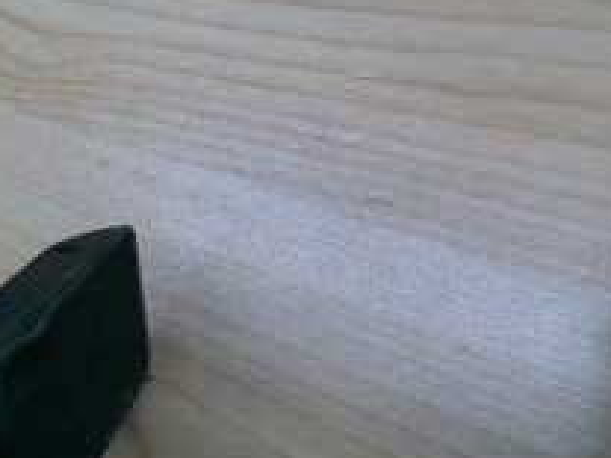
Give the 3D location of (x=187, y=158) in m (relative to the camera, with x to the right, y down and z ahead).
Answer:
(-0.021, -0.013, 0.120)

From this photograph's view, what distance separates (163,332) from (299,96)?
0.051 metres

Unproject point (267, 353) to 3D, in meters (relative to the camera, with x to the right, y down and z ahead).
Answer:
(-0.006, 0.020, 0.102)

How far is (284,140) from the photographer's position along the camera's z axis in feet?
0.395

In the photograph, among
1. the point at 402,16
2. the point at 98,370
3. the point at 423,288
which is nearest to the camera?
the point at 98,370

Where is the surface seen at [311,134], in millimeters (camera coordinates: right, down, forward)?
(1, -18, 121)

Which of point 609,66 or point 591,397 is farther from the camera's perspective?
point 609,66

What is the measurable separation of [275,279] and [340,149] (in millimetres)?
28

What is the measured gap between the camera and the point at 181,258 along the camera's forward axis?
0.363ft

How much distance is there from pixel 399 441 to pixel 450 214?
4.0 cm

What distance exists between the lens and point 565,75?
0.404ft

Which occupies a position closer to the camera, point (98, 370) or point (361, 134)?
point (98, 370)

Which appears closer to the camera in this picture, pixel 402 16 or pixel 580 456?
pixel 580 456

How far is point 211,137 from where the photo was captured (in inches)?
4.80

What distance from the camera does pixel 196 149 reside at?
4.76 inches

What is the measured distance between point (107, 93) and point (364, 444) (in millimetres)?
82

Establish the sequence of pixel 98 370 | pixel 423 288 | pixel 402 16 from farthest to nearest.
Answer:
pixel 402 16 → pixel 423 288 → pixel 98 370

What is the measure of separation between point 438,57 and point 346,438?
0.248 ft

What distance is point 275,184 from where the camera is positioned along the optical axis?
0.116 metres

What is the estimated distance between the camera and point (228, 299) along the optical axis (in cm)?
10.7

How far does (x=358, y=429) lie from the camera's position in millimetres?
95

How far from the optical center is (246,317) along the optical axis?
10.5cm

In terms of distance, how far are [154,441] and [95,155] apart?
0.178 ft
